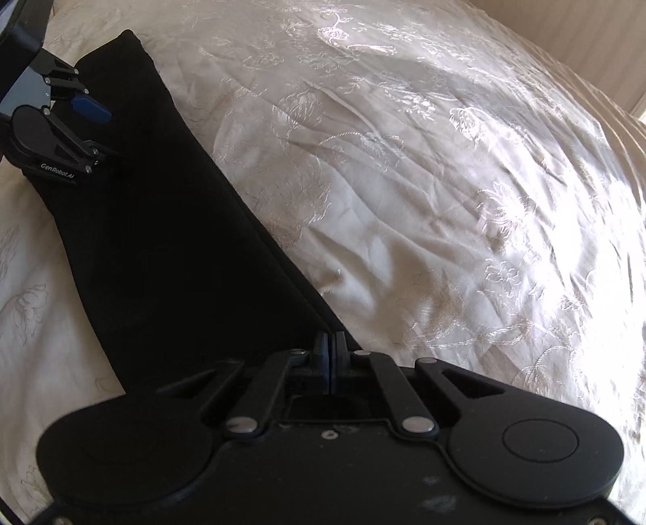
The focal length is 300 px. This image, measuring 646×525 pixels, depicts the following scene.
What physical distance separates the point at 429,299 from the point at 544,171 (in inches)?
10.27

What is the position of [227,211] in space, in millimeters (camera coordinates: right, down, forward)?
(-70, -36, 193)

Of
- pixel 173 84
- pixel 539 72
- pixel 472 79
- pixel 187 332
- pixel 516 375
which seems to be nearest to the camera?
pixel 187 332

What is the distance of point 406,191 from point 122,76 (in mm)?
367

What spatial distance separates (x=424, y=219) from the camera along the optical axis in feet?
0.738

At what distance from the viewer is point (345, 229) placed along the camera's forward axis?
0.694ft

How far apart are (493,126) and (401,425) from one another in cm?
38.0

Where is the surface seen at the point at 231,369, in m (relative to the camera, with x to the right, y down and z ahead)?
(-0.030, 0.031, 0.083)

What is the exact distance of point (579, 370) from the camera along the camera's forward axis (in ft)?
0.583

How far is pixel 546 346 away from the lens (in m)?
0.186

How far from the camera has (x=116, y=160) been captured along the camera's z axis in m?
0.200

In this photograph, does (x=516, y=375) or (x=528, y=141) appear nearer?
(x=516, y=375)

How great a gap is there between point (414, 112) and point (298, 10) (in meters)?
0.409

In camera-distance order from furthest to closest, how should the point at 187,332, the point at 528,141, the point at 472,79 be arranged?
the point at 472,79
the point at 528,141
the point at 187,332

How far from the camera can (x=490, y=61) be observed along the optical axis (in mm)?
486

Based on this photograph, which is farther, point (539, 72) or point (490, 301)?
point (539, 72)

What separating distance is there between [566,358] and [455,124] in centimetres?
26.4

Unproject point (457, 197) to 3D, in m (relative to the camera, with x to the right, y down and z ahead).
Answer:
(0.110, -0.059, 0.240)

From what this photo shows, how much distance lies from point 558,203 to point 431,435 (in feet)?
1.120

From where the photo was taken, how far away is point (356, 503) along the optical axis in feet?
0.119

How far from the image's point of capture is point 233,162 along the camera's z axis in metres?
0.230

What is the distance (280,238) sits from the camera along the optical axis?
0.666 ft
